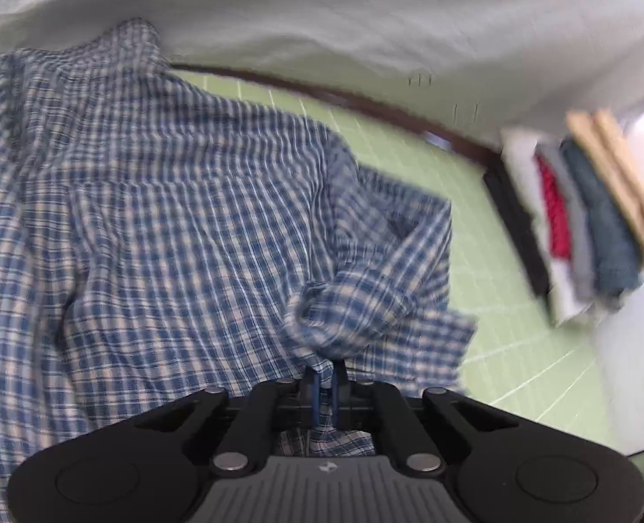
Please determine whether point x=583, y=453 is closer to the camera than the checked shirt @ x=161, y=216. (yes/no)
Yes.
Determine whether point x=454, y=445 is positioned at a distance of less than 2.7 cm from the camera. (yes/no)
No.
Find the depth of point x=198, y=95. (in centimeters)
~22.8 cm.
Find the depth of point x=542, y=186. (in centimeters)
~40.6 cm.
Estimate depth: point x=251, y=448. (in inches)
~2.4 in.
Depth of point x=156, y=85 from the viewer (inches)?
~8.3 in.
